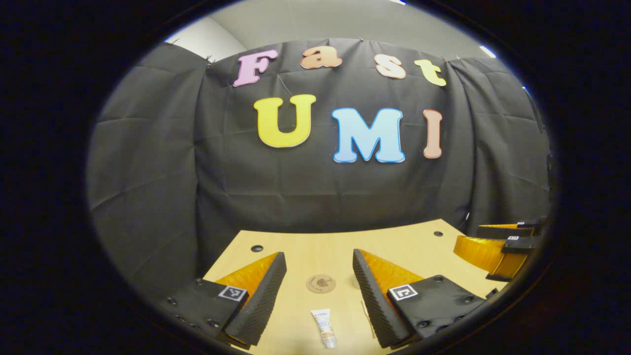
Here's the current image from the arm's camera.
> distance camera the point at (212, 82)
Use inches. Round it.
It's roughly 25 in from the lens.
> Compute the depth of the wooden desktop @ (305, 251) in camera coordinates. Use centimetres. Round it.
60 cm.
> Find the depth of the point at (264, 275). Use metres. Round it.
Its depth is about 0.09 m.
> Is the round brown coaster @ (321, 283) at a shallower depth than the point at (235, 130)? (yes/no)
yes
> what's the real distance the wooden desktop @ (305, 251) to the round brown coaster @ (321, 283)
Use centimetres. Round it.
I get 20 cm.
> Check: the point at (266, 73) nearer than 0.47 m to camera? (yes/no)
no
